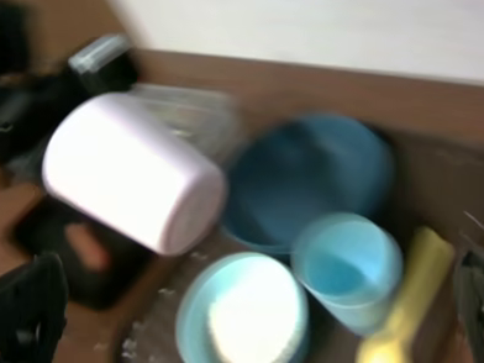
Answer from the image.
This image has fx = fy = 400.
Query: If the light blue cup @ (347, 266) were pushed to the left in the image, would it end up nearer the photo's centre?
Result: yes
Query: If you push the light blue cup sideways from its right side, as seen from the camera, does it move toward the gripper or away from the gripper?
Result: toward the gripper
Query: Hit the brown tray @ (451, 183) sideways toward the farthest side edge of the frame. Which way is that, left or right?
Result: left
